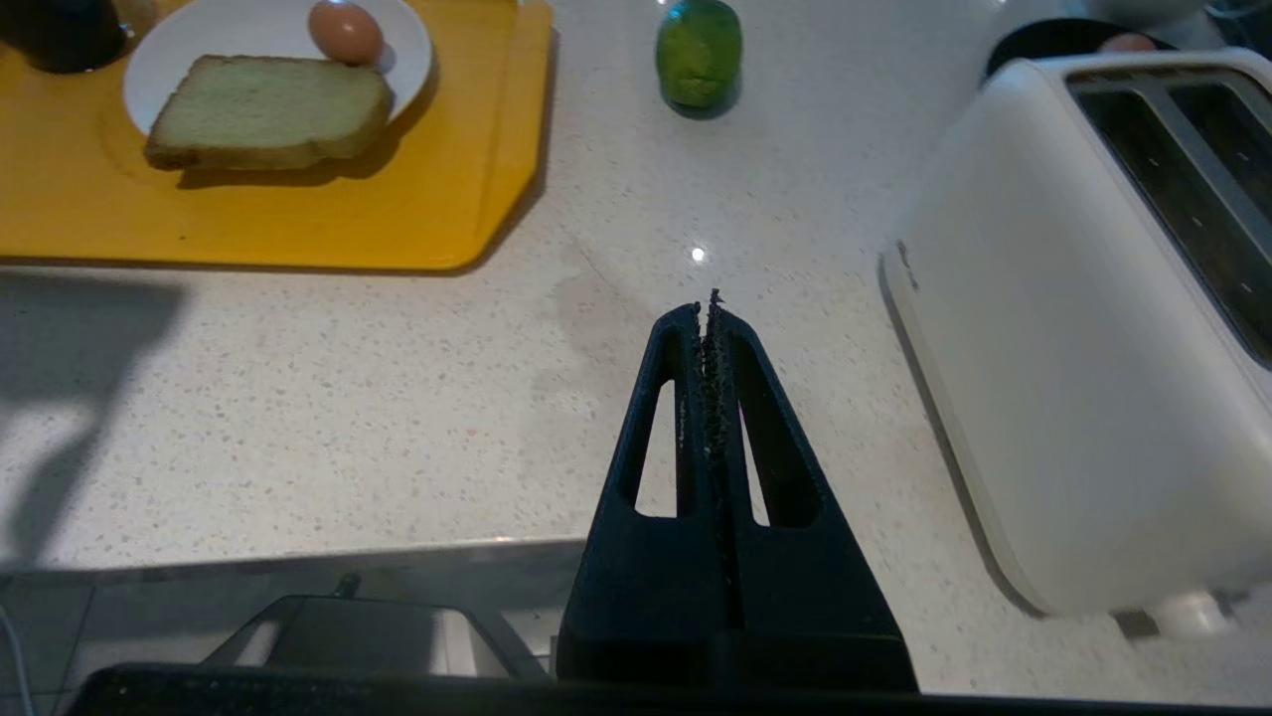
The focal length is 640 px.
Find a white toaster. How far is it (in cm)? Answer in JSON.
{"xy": [1082, 327], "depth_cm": 25.2}
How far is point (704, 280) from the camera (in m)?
0.42
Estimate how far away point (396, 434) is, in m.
0.35
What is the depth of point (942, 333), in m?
0.34
